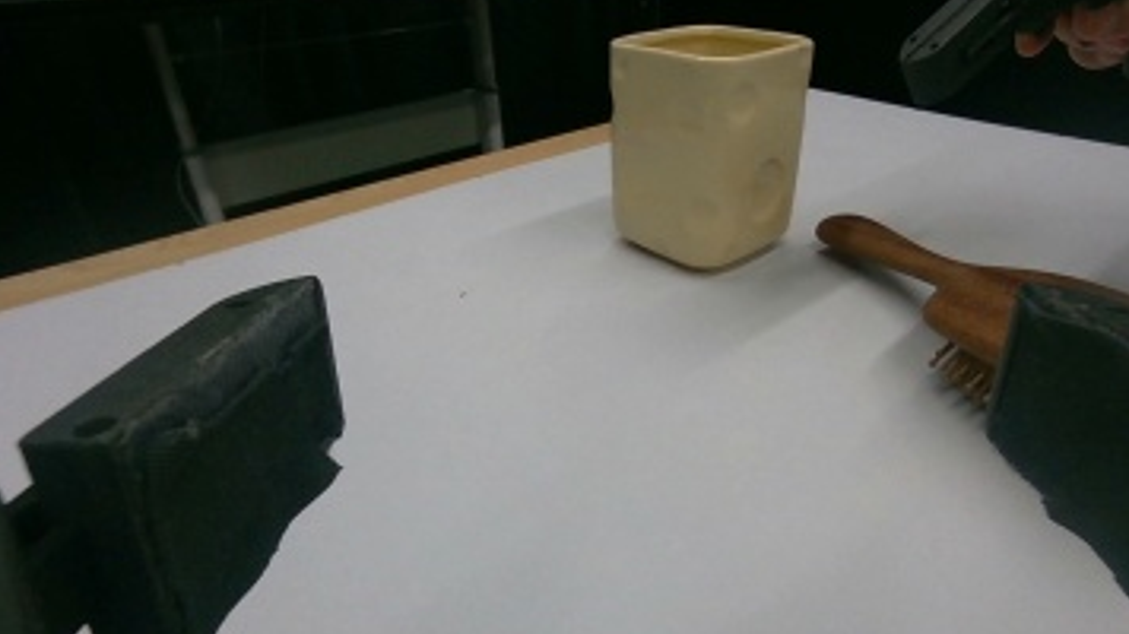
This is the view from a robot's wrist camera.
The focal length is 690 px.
Prompt: How wide does the cup measure? Roughly is fine.
Response: about 97 mm

